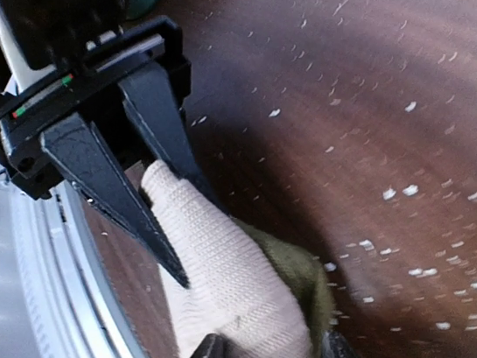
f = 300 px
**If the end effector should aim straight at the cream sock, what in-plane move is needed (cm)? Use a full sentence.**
Depth aside, aligning with the cream sock needs a move of 1.2 cm to the left and 1.8 cm up.

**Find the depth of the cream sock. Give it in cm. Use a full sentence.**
The distance from the camera to the cream sock comes out to 9.1 cm.

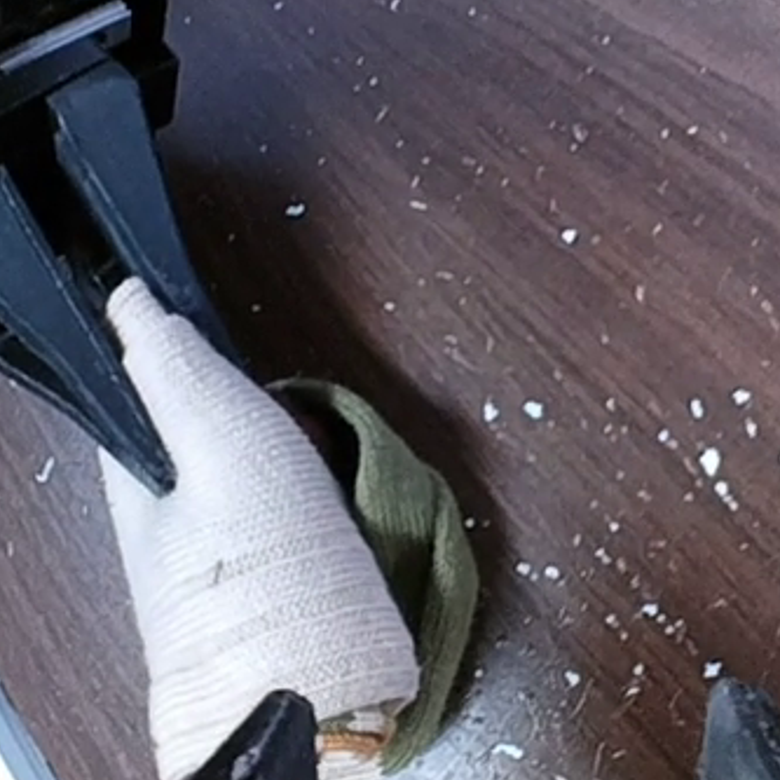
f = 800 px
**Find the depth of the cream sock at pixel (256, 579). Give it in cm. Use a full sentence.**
The distance from the camera to the cream sock at pixel (256, 579) comes out to 12.4 cm.

